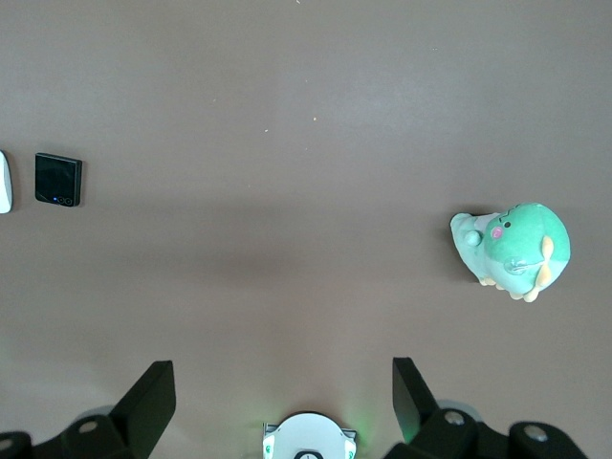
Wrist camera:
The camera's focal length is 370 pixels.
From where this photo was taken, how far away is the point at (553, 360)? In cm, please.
70.0 cm
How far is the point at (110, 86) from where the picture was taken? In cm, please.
61.4 cm
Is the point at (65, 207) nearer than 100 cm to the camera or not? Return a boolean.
true
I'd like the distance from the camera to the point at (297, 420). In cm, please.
72.6 cm
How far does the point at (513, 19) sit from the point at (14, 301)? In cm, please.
101.4 cm
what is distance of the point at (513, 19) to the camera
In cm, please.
57.0 cm
